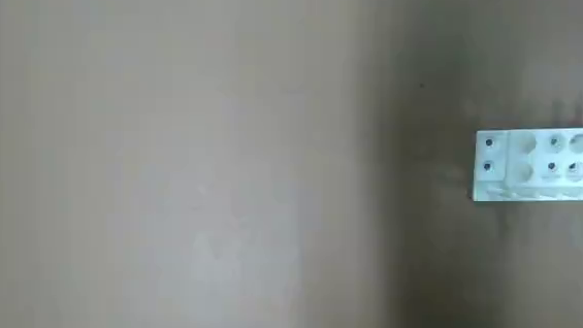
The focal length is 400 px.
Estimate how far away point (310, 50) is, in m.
0.554
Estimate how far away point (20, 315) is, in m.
0.666
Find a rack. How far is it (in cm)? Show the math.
Location: (538, 166)
Endpoints: (536, 128), (536, 200)
Apparent size = 200 − 128 = 72 px
Physical size ≈ 9.7 cm
Distance from the camera = focal length × physical size ÷ apparent size = 400 × 9.7 ÷ 72 = 53.9 cm
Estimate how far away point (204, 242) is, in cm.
61.9
